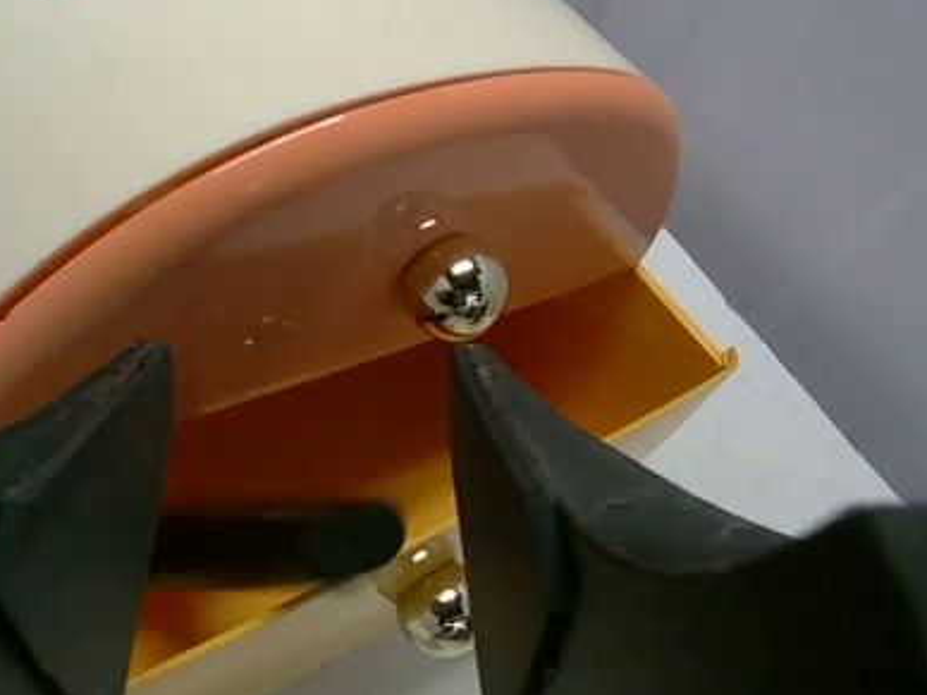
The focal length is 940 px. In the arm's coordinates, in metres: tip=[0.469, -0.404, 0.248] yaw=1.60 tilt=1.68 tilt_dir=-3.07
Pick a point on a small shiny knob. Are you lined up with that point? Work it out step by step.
Small shiny knob: at (457, 283)
Spot straight below the gripper: (203, 555)
Error right in the image ≈ 0.036 m
Error up in the image ≈ 0.043 m
Image right, in the arm's axes = (cos(yaw), sin(yaw)) = (cos(1.60), sin(1.60)) = (-0.029, 1.000)
Image up, in the arm's axes = (-sin(yaw), cos(yaw)) = (-1.000, -0.029)
Move = error right * image right + error up * image up = 0.036 * (-0.029, 1.000) + 0.043 * (-1.000, -0.029) = (-0.044, 0.035) m
New position = tip + move = (0.469, -0.404) + (-0.044, 0.035) = (0.425, -0.369) m
Length of the move = sqrt((-0.044)^2 + 0.035^2) = 0.056 m
Lined up (within 0.02 m)? 0.056 >= 0.02, so no
